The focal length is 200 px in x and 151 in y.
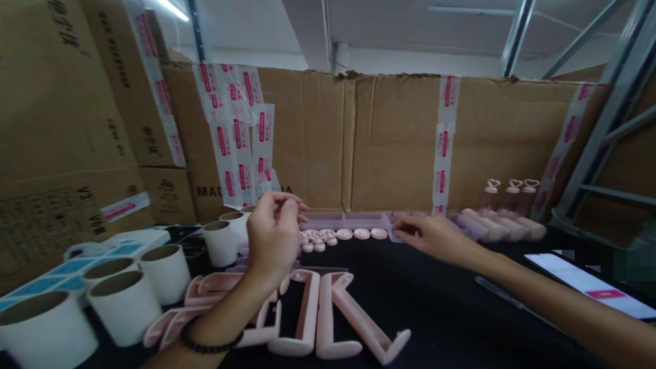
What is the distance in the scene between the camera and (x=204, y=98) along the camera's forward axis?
441mm

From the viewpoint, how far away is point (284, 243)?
0.737 ft

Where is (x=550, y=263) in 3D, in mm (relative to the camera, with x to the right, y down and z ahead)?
(439, 208, 361)

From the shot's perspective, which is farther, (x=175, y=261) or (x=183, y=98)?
(x=183, y=98)

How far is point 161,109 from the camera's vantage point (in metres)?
0.451

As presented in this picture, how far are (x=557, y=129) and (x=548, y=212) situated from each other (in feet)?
1.070

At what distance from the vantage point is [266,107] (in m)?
0.446

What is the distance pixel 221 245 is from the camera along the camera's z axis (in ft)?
1.252

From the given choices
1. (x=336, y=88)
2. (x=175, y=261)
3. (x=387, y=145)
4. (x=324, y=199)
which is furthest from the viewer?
(x=324, y=199)

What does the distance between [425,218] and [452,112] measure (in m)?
0.366

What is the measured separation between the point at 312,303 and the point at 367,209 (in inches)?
12.56

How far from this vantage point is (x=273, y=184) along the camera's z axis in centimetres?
52.5

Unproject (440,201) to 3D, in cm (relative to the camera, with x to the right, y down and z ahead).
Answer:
(32.0, 6.3, 54.2)

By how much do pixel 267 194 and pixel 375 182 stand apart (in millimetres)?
328

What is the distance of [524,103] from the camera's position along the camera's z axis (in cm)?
43.0

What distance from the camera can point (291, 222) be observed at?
239 millimetres

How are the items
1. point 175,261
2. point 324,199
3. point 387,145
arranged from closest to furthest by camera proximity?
point 175,261 < point 387,145 < point 324,199

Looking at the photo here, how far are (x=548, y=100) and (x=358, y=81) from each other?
47.4cm

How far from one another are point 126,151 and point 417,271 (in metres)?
0.732

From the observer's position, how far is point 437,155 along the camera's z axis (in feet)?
1.609

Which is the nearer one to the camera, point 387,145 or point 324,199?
point 387,145

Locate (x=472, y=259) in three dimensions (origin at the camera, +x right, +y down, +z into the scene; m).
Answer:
(0.177, 0.122, 0.234)
